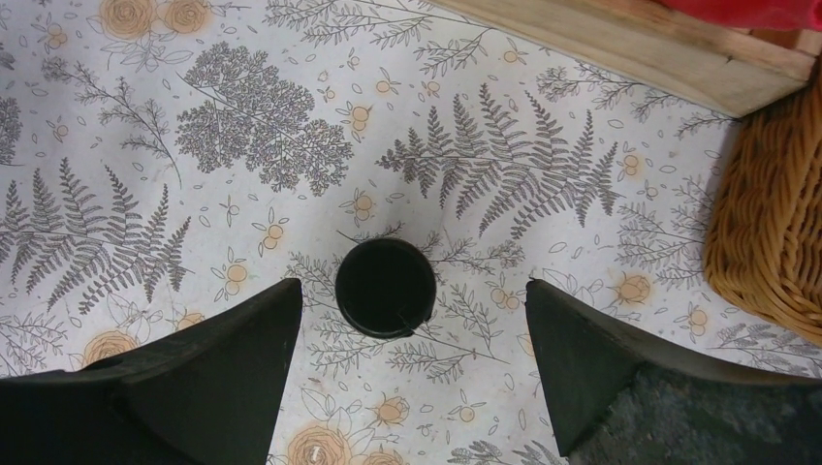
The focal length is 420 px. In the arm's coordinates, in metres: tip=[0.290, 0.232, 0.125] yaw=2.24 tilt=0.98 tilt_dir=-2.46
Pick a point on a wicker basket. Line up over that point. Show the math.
Wicker basket: pixel (763, 241)
Spot straight below the gripper: (413, 285)
Error right in the picture ≈ 0.175 m
Error up in the picture ≈ 0.021 m
Picture right, in the arm's axes = (cos(yaw), sin(yaw)) = (cos(2.24), sin(2.24)) = (-0.620, 0.784)
Picture up, in the arm's axes = (-sin(yaw), cos(yaw)) = (-0.784, -0.620)
Move = error right × picture right + error up × picture up = 0.175 × (-0.620, 0.784) + 0.021 × (-0.784, -0.620) = (-0.125, 0.124) m
Goal = tip + move = (0.290, 0.232) + (-0.125, 0.124) = (0.165, 0.356) m
Length of the move = √((-0.125)² + 0.124²) = 0.176 m
Lined up to begin with (within 0.02 m)? 0.176 ≥ 0.02, so no
